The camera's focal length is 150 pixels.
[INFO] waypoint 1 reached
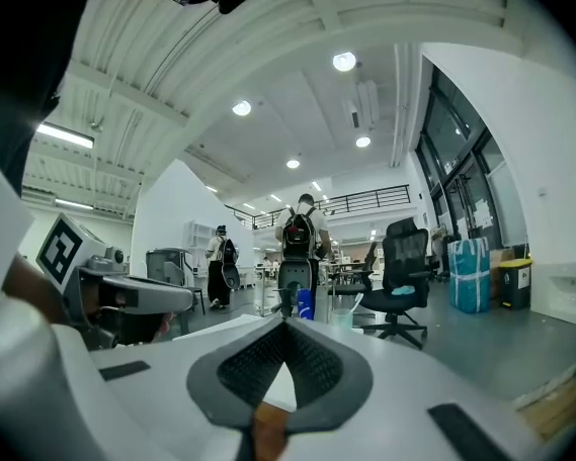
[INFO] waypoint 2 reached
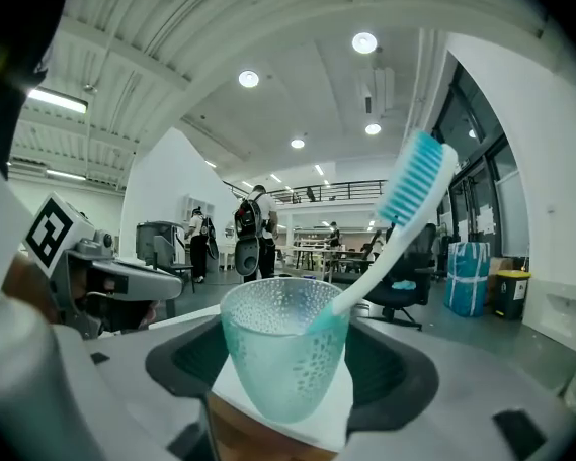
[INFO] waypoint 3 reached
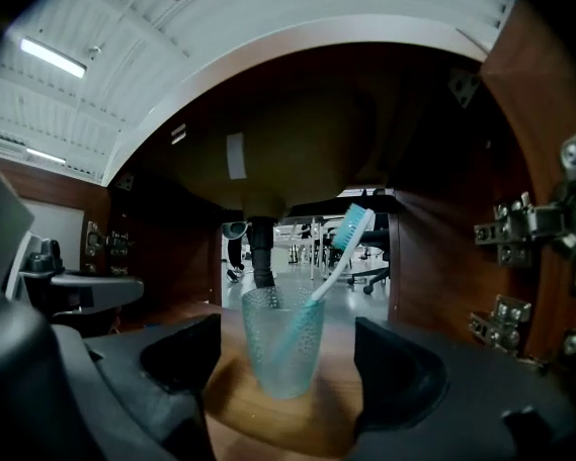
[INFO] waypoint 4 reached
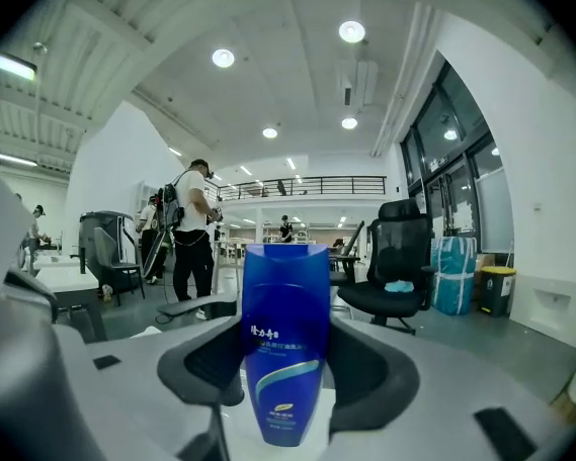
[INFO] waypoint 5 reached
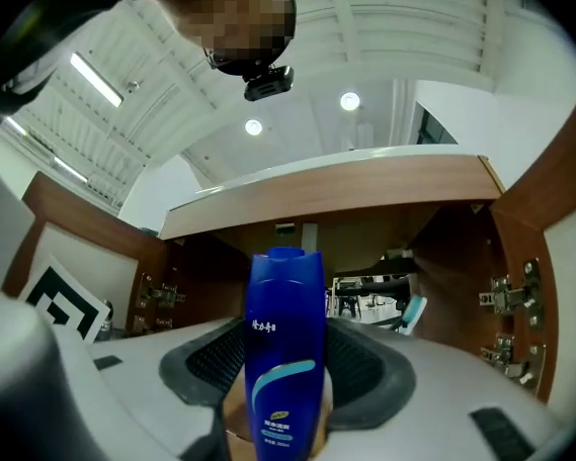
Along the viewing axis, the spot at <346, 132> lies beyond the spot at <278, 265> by 4.36 m.
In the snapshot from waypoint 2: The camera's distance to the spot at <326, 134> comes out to 5.36 m.
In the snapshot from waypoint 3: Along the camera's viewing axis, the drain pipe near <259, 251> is 0.25 m out.
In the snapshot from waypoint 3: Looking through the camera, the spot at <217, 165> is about 0.20 m away.
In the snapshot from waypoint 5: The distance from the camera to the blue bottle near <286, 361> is 0.07 m.
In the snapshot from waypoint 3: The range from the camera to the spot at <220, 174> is 0.21 m.
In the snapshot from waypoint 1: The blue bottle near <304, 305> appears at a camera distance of 0.53 m.
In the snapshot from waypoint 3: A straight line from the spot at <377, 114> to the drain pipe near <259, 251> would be 0.27 m long.
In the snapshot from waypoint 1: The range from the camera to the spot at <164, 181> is 2.93 m.
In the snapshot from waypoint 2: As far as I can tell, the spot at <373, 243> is 1.44 m from the camera.
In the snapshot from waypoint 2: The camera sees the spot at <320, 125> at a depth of 4.98 m.
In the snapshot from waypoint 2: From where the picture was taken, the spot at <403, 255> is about 1.19 m away.
